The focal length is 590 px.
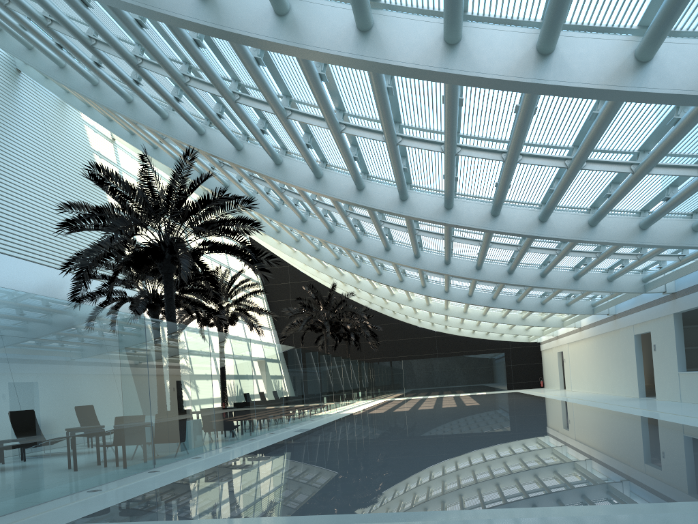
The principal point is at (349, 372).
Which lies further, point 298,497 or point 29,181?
point 29,181

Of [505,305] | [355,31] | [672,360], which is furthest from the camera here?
[505,305]

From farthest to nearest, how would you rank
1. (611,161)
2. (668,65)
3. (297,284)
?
(297,284) > (611,161) > (668,65)

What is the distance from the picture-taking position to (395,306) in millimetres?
36816

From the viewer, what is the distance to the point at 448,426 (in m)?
15.2

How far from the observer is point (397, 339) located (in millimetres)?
43385

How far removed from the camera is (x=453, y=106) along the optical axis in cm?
765

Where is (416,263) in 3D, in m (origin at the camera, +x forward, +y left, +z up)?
(18.46, -2.09, 3.40)

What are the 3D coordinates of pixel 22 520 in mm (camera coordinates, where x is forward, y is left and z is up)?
(6515, 3575, -1616)

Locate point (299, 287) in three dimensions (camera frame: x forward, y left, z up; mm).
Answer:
(44612, 3710, 6383)

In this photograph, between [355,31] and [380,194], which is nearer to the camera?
[355,31]

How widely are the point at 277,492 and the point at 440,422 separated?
10115 millimetres

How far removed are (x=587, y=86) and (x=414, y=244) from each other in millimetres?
10606

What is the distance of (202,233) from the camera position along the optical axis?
13.7m

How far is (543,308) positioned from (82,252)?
1745cm

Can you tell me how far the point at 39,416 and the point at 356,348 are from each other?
36.7 metres

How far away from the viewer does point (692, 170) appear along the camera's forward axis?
8856mm

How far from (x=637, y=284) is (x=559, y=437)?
8.64m

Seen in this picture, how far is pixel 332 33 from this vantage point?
21.1 ft

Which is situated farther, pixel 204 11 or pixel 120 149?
pixel 120 149

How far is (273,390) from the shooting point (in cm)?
1774

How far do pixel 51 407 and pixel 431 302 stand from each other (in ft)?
80.2

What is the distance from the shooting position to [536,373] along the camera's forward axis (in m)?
41.8
